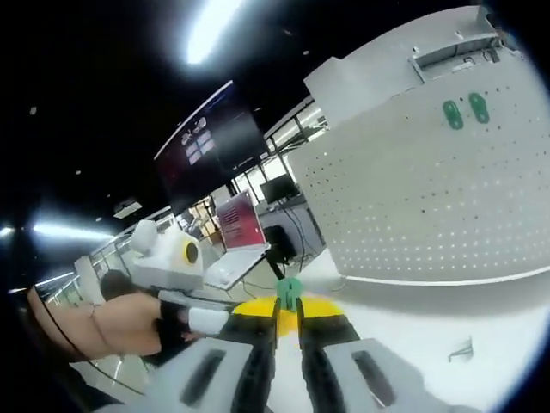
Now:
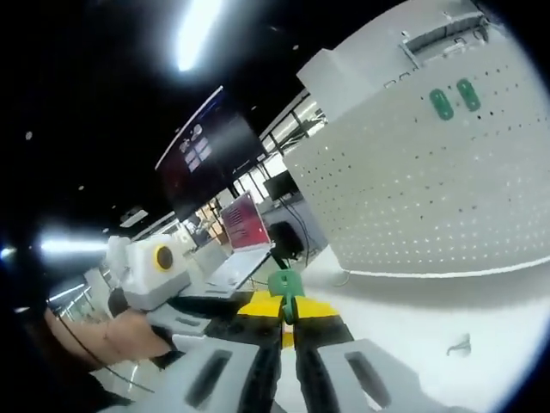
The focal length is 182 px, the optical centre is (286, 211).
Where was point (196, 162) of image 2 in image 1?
[197, 155]
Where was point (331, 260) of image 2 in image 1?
[327, 265]
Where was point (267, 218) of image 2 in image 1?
[261, 221]
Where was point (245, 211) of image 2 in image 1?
[242, 209]
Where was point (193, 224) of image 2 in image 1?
[186, 221]
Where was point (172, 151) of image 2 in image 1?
[173, 142]
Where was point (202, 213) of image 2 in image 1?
[196, 211]
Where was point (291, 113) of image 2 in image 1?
[294, 118]
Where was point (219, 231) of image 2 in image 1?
[212, 231]
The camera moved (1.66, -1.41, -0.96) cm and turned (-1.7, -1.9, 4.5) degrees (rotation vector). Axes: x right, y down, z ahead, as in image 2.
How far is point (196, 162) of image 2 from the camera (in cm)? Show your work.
Same point in image 1: (197, 155)
Lens distortion: too large to triangulate
Estimated depth ~ 68.7 cm
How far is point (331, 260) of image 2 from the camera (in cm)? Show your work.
Same point in image 1: (327, 265)
Lens distortion: small
Without the rotation = (327, 265) rotated by (1.7, 1.9, -4.5) degrees = (337, 256)
Parallax in x = 337 - 331 = 6 px, too small to triangulate
Estimated depth ~ 61.4 cm
